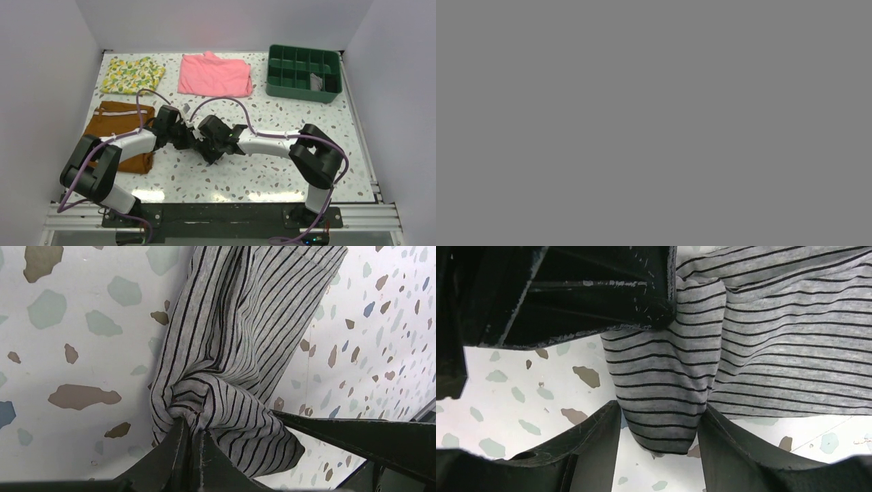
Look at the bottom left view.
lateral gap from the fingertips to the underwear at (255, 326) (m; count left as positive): -0.035
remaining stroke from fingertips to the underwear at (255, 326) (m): 0.051
